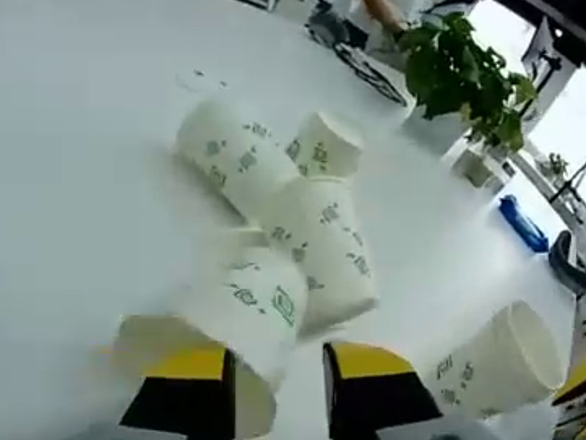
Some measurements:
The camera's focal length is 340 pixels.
**Question:** which of the spot at pixel <52, 67> and the spot at pixel <364, 7> does the camera see from farther away
Answer in a sentence.
**Answer:** In terms of distance to the camera, between the spot at pixel <52, 67> and the spot at pixel <364, 7> the larger belongs to the spot at pixel <364, 7>.

**Question:** What's the camera's distance to the spot at pixel <494, 133>? Answer in m. No need to be exact. Answer in a sentence.
**Answer:** By my estimate, the spot at pixel <494, 133> is 0.68 metres from the camera.

**Question:** I'm wondering how far the spot at pixel <52, 67> is from the spot at pixel <103, 91>. Answer in m. No need to be exact. Answer in a sentence.
**Answer:** Measured point to point, the spot at pixel <103, 91> and the spot at pixel <52, 67> are 0.07 metres apart.

**Question:** Guess how far the spot at pixel <65, 385> is from the lens. Answer in m. No need to be exact. Answer in a sentence.
**Answer:** The camera sees the spot at pixel <65, 385> at a depth of 0.13 metres.

**Question:** Measure the straight-line distance from the spot at pixel <364, 7> to the spot at pixel <494, 133>. Answer in m. No need to be exact. Answer in a sentence.
**Answer:** In the real scene, the spot at pixel <364, 7> and the spot at pixel <494, 133> are separated by 1.08 metres, point to point.

**Question:** Which one is more distant from the lens: the spot at pixel <401, 301> or the spot at pixel <116, 210>? Answer in a sentence.
**Answer:** Of the pair the spot at pixel <401, 301> and the spot at pixel <116, 210>, the one farther out is the spot at pixel <401, 301>.

**Question:** Range to the spot at pixel <103, 91>? Answer in m. No need to be exact. Answer in a sentence.
**Answer:** The spot at pixel <103, 91> has a depth from the camera of 0.28 metres.

